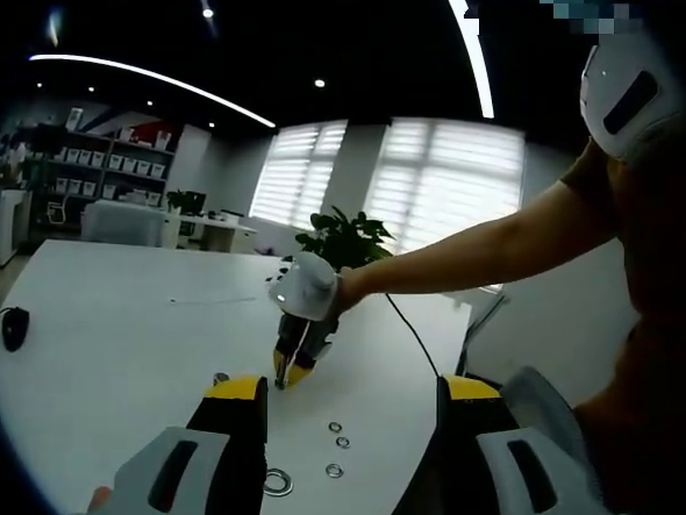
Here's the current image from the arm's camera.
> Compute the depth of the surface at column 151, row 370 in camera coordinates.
245 mm.
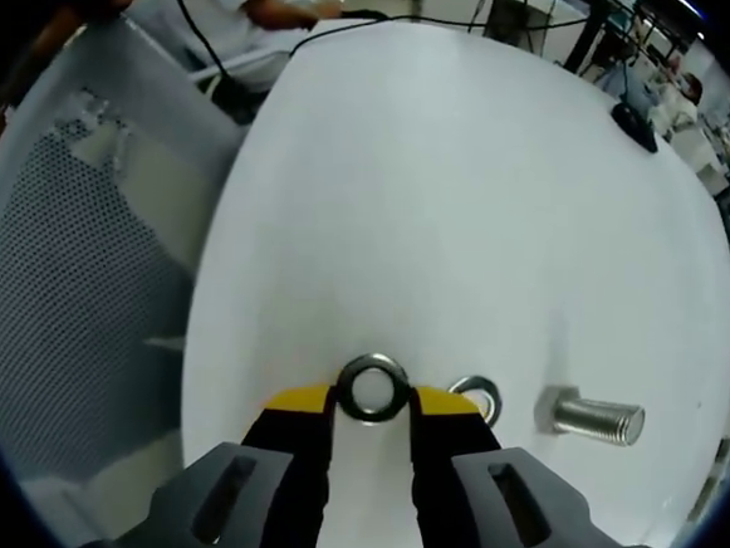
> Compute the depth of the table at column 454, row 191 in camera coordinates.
149 mm.
